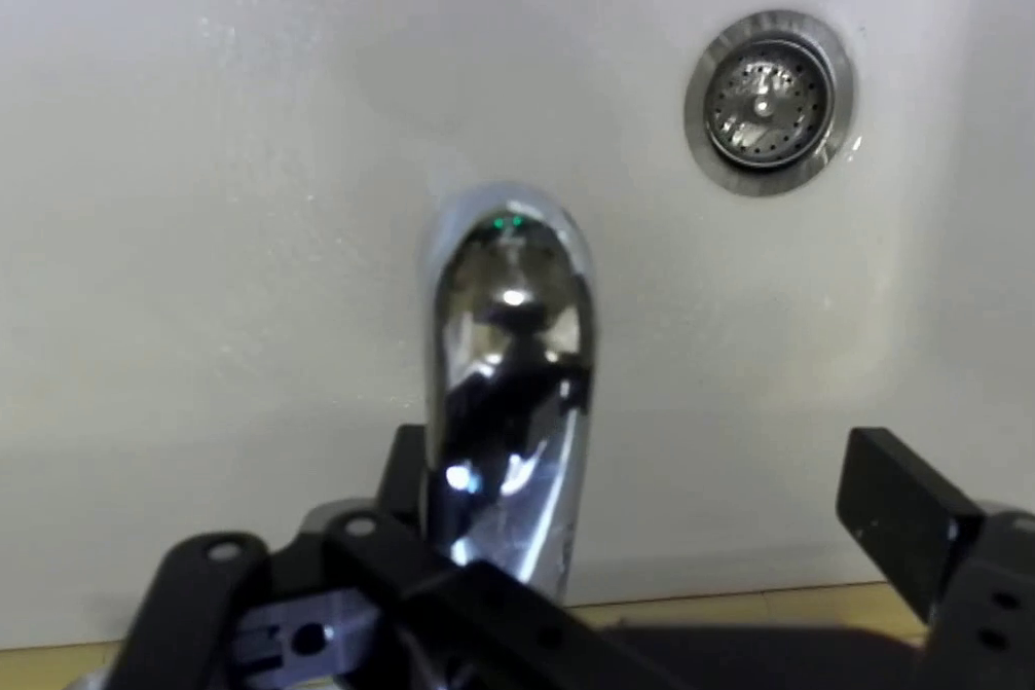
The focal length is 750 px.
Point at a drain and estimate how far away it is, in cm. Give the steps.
Position in the image: (770, 97)
Endpoints: (686, 102), (852, 102)
Span in pixels = 852 - 686 = 166 px
Real span ≈ 10.8 cm
Depth = focal length × real span / span in pixels = 750 × 10.8 / 166 = 48.8 cm
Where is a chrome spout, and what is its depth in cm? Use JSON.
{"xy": [501, 433], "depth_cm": 14.6}
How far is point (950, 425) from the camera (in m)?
0.484
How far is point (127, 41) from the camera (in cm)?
43.1
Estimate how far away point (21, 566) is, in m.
0.387
